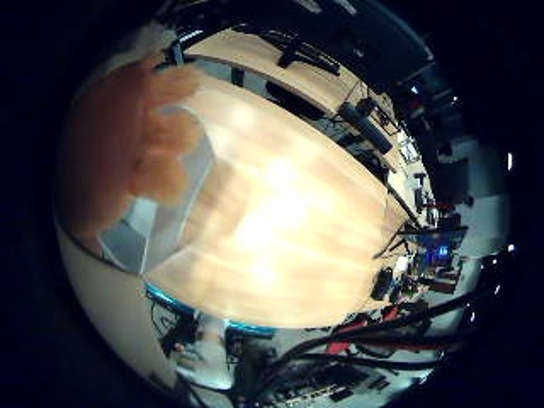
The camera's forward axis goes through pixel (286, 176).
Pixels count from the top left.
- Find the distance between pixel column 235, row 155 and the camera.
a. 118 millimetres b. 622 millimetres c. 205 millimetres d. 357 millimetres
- d
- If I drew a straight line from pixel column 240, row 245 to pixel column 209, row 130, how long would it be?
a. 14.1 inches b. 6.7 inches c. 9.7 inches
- a
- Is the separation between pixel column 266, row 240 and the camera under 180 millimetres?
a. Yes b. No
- b
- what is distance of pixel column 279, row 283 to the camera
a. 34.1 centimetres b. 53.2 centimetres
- a
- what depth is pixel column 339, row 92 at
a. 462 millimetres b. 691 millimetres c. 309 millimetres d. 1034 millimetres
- a
